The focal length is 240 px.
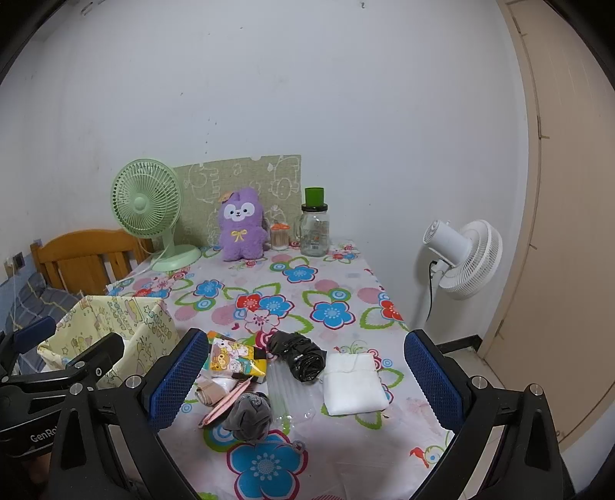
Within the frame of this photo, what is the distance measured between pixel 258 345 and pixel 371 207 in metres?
0.595

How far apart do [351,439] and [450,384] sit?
0.672 ft

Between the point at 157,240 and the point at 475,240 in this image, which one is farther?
the point at 157,240

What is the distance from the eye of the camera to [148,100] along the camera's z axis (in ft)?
1.740

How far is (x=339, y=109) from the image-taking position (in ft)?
2.039

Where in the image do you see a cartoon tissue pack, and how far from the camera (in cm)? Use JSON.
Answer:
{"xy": [235, 360], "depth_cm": 27.3}

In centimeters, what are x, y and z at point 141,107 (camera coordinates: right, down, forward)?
(-56.9, -54.1, 53.7)

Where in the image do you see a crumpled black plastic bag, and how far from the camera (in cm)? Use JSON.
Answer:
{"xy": [300, 356], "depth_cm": 27.4}

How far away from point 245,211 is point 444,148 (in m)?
0.730

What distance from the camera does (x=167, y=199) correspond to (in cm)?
50.1

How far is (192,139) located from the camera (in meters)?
0.622

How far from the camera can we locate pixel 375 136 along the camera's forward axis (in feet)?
2.174

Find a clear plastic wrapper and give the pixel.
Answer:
(286, 389)

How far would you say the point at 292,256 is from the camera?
0.664 metres

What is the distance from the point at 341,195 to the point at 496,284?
0.980 m

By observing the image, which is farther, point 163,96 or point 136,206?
point 163,96

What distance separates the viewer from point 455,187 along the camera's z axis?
0.741m

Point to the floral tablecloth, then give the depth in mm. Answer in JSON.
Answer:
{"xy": [331, 312], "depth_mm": 430}

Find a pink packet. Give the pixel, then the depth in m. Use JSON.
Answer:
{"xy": [227, 402], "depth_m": 0.227}

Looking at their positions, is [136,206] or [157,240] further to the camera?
[157,240]

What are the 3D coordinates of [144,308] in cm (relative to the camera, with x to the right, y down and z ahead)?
(-24.6, 6.9, 29.6)

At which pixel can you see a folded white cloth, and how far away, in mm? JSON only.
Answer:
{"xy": [354, 383], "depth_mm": 253}

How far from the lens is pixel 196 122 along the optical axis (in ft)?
1.966
